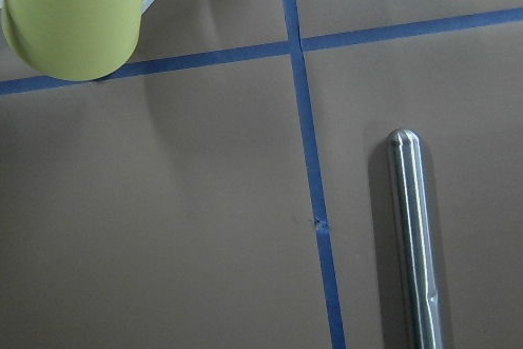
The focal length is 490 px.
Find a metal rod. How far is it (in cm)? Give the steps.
Pixel: (424, 317)
Opposite edges: (402, 256), (432, 253)
Size in pixels = √((432 - 402)² + (256 - 253)²) = 30 px
Actual size ≈ 2.0 cm
Distance = focal length × actual size / size in pixels = 490 × 2.0 / 30 = 32.7 cm
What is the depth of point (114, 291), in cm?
35.9
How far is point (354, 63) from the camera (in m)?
0.359
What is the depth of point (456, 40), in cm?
36.0
